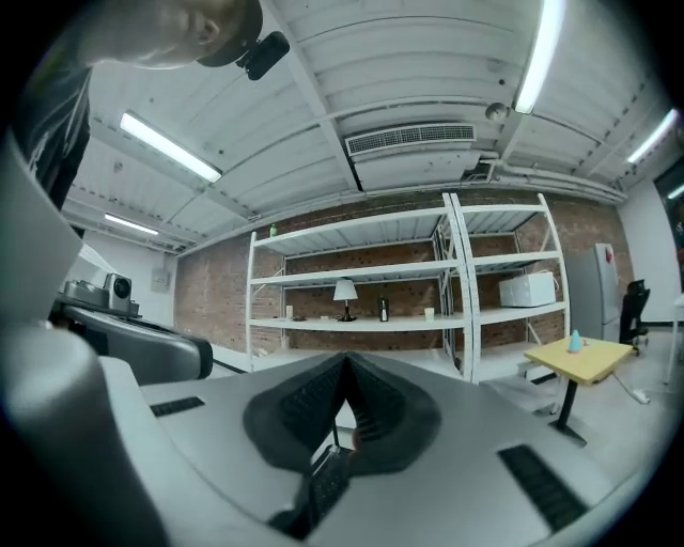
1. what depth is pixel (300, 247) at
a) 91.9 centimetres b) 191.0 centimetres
b
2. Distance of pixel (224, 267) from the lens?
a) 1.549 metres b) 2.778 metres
b
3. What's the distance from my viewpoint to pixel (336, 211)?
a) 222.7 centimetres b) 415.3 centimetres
a
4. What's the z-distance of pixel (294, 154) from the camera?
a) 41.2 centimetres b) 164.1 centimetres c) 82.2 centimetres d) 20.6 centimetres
b
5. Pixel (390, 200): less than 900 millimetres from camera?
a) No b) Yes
a
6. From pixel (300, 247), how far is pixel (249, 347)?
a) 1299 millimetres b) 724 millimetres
a
